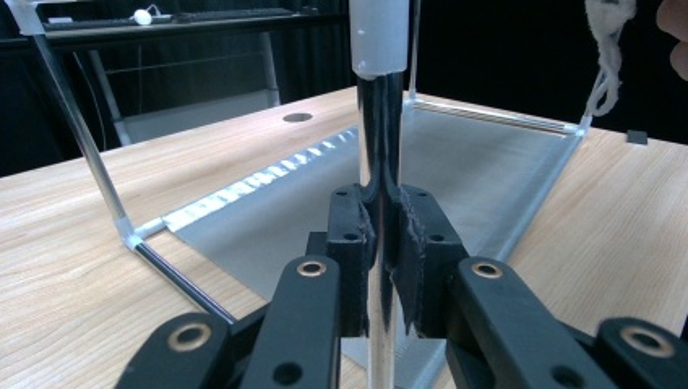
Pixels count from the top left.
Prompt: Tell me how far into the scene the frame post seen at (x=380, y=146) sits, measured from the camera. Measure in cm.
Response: 9.2 centimeters

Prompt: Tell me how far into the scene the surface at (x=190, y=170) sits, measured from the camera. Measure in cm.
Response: 43.0 centimeters

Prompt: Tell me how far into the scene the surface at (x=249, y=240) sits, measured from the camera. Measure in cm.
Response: 30.2 centimeters

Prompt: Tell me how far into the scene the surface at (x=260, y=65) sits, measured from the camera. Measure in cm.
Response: 183.1 centimeters

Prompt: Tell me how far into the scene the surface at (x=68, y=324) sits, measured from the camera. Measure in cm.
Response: 23.0 centimeters

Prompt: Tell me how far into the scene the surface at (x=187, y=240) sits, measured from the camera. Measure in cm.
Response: 30.6 centimeters

